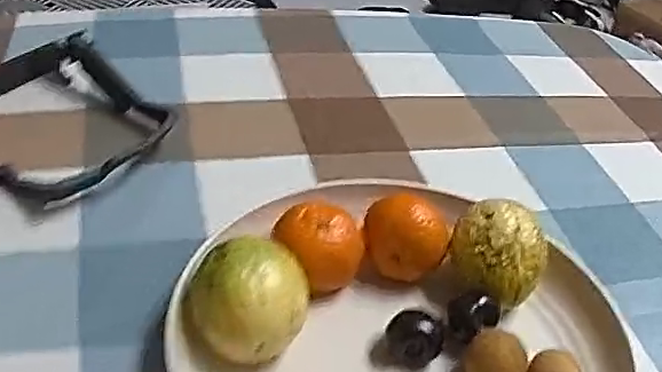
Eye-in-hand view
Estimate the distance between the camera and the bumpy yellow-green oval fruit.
~30.8 cm.
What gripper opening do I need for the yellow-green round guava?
~4.6 cm.
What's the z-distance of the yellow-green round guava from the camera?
~25.8 cm.
